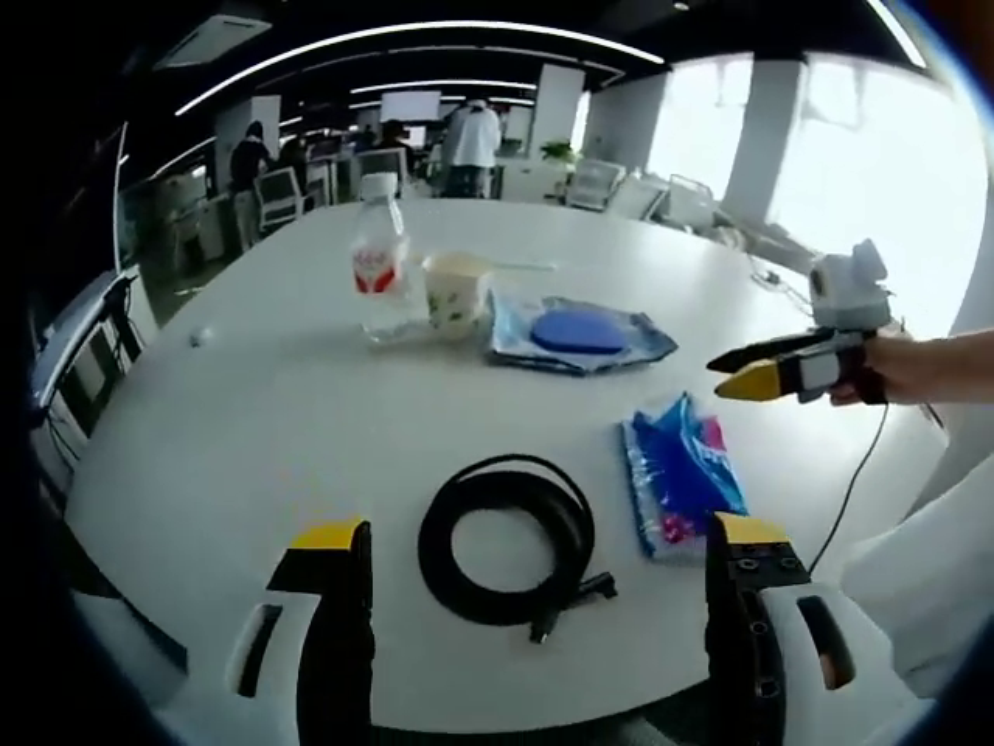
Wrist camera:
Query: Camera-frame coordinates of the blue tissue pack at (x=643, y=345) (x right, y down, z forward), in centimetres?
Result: (13.6, -4.5, 37.5)
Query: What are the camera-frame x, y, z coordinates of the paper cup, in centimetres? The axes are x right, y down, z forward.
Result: (-6.7, -9.7, 29.1)
